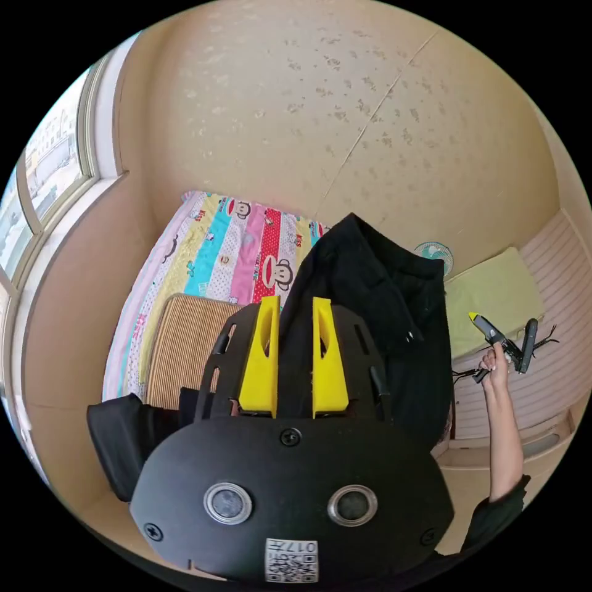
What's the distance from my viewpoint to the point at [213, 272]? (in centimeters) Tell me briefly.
Roughly 73.1 cm from the viewpoint.

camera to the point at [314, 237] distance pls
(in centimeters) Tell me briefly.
I'd say 110.4 cm.

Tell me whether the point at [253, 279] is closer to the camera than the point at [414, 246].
yep

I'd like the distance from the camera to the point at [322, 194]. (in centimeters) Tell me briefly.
100.5 cm.

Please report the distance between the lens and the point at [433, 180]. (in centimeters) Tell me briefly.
Looks like 79.4 cm.

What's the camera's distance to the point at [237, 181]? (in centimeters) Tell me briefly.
Roughly 90.0 cm from the viewpoint.

